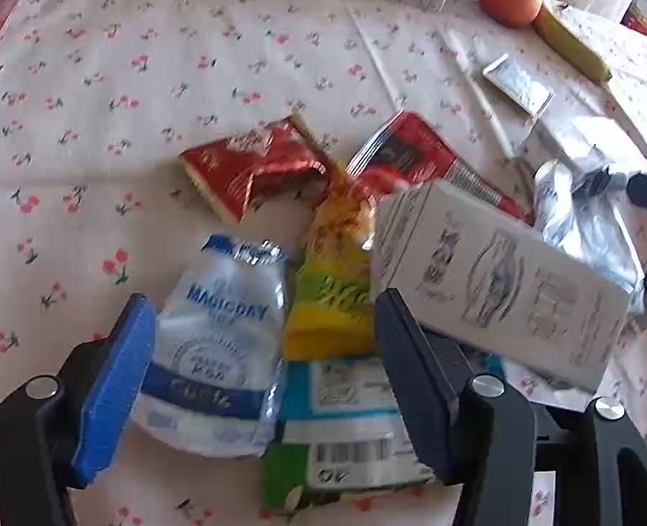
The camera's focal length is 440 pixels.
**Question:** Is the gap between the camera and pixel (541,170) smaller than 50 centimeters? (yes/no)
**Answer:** Yes

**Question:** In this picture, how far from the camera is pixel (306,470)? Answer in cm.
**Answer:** 16.4 centimeters

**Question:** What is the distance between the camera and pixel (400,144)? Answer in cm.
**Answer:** 25.6 centimeters

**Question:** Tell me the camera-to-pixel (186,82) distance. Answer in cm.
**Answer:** 25.8 centimeters

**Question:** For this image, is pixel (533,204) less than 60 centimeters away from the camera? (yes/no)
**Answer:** Yes

